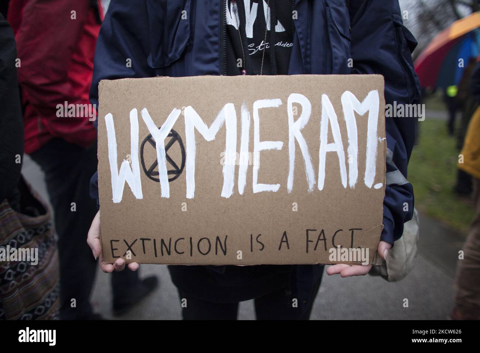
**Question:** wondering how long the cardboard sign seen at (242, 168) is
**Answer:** 55.0 centimeters.

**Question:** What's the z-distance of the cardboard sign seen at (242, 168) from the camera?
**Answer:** 83.5 centimeters.

